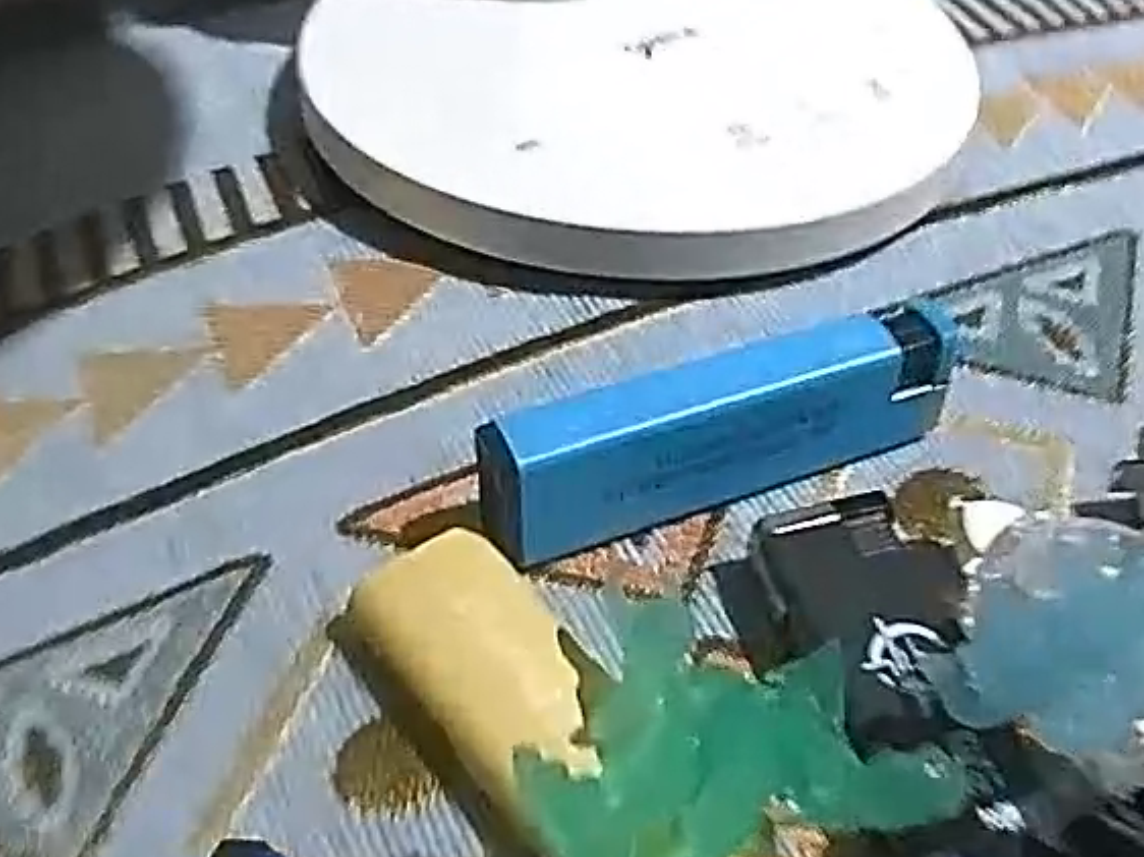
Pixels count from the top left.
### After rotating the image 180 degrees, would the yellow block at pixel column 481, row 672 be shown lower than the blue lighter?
No

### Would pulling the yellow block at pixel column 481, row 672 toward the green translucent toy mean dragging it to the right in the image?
Yes

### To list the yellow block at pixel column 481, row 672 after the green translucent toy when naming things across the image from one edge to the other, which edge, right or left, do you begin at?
Right

